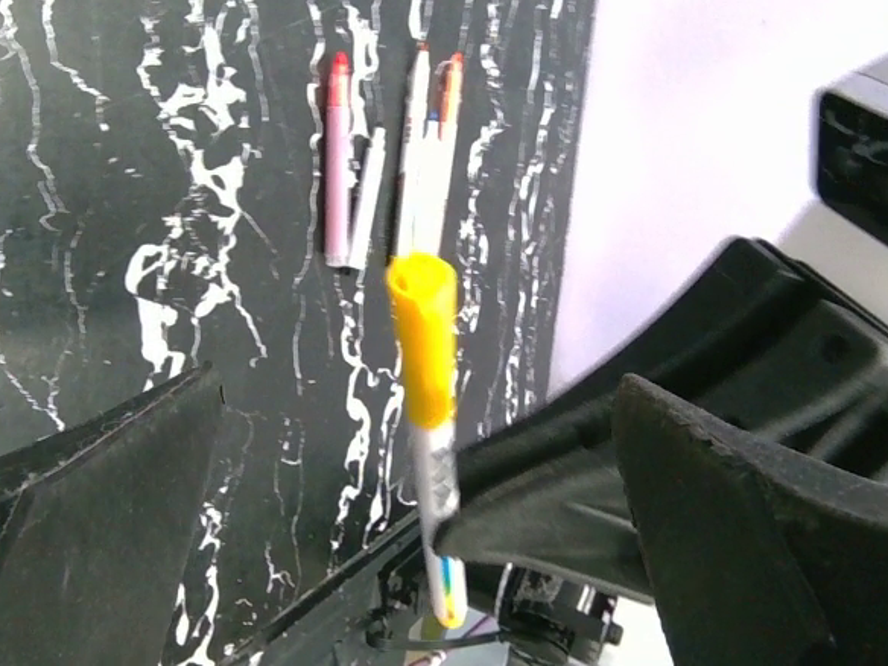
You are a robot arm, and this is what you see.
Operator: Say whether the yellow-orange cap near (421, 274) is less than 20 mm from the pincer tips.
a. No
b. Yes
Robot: a
